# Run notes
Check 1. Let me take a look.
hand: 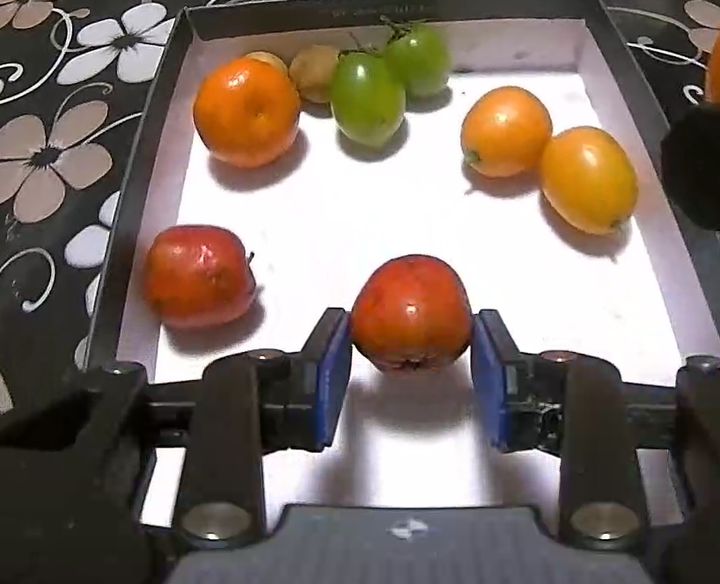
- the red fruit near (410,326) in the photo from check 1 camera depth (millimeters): 148
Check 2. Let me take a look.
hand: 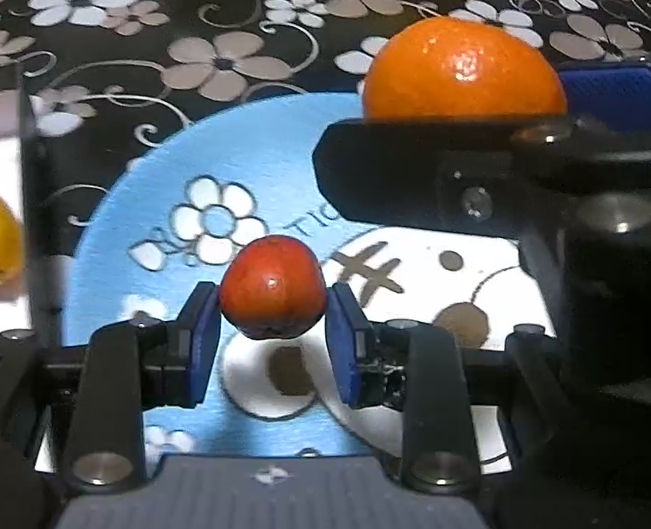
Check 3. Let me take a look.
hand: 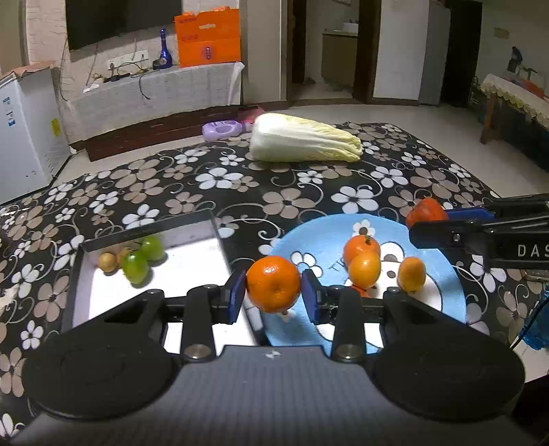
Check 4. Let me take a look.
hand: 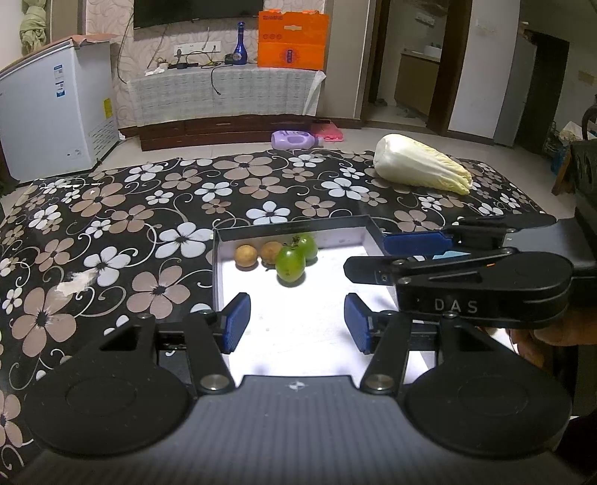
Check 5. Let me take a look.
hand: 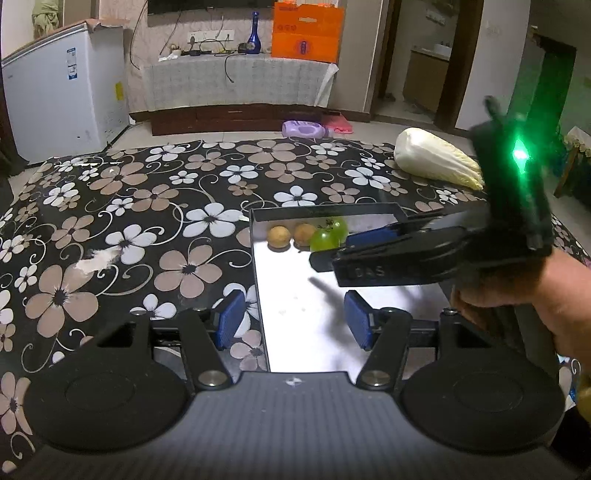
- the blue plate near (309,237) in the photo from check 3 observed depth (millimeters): 275
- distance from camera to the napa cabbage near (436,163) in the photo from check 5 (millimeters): 431
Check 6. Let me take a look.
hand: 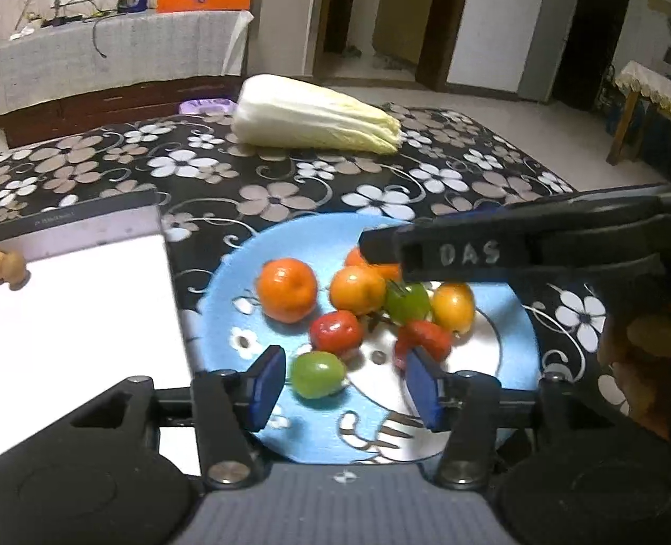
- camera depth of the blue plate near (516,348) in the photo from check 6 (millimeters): 230
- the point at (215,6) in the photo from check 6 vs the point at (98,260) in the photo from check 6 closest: point at (98,260) in the photo from check 6
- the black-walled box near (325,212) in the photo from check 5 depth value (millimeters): 297
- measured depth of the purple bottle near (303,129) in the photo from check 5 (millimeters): 1613
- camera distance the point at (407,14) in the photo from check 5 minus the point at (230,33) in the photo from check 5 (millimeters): 814
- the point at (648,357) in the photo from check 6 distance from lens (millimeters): 113
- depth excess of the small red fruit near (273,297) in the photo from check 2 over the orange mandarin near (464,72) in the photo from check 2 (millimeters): 54
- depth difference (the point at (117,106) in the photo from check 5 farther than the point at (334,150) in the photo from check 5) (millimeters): 974
